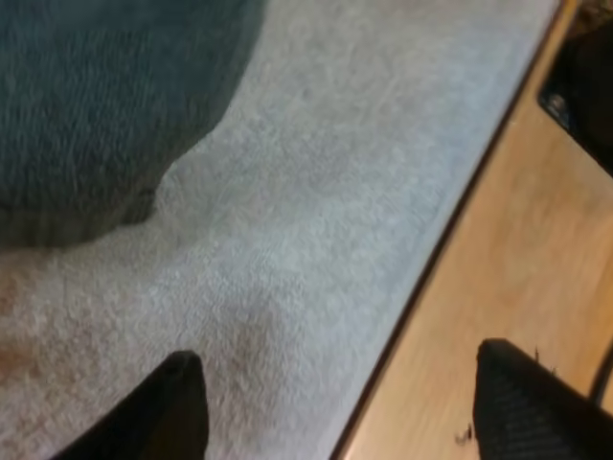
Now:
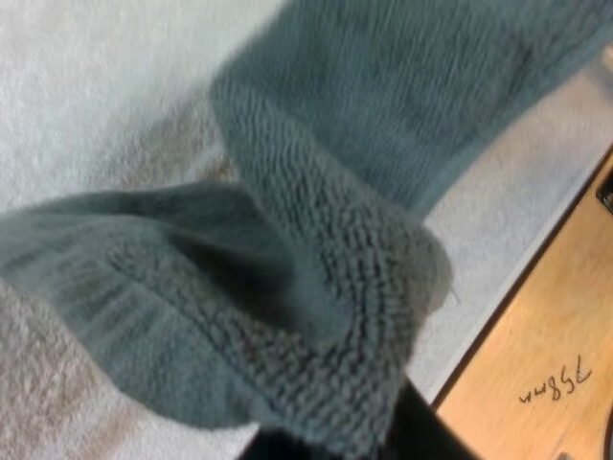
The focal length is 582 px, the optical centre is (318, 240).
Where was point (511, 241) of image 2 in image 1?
[419, 192]
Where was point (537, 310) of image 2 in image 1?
[469, 293]
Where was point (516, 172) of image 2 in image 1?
[415, 76]
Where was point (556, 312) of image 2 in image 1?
[498, 292]
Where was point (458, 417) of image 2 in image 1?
out of view
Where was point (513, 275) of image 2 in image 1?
[427, 246]
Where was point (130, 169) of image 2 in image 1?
out of view
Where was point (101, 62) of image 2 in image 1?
out of view
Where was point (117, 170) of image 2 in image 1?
out of view
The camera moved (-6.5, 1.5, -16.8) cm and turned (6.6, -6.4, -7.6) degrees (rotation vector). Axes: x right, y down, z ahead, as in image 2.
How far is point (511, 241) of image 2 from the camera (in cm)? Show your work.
In image 1: (419, 192)
Lens distortion: small
Corrected for the turn = (419, 192) rotated by (-6.6, 6.4, 7.6) degrees = (488, 277)
Disparity in y = 277 - 241 = 36 px
Pixels from centre = 277 - 240 = 37 px
Depth = (focal length × move down - pixels from centre × move ahead) / disparity = (582 × 1.5 - 37 × (-16.8)) / 36 = (873 - (-621.6)) / 36 = 1494.6 / 36 = 41.5 cm
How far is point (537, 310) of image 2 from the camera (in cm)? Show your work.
In image 1: (469, 293)
Lens distortion: small
Corrected for the turn = (469, 293) rotated by (-6.6, 6.4, 7.6) degrees = (531, 390)
Disparity in y = 390 - 310 = 80 px
Pixels from centre = 390 - 240 = 150 px
Depth = (focal length × move down - pixels from centre × move ahead) / disparity = (582 × 1.5 - 150 × (-16.8)) / 80 = (873 - (-2520)) / 80 = 3393 / 80 = 42.4 cm
